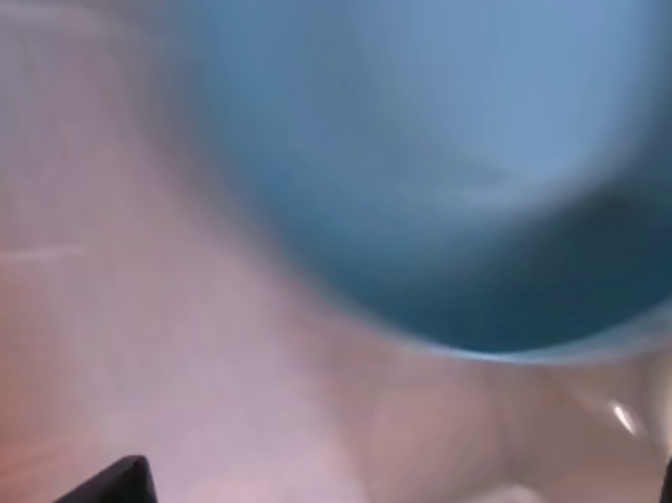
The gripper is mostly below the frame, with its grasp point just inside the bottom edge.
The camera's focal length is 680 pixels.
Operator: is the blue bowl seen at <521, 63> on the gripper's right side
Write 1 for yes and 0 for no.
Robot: 1
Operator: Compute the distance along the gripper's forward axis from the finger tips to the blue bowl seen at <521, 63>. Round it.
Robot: 0.18 metres
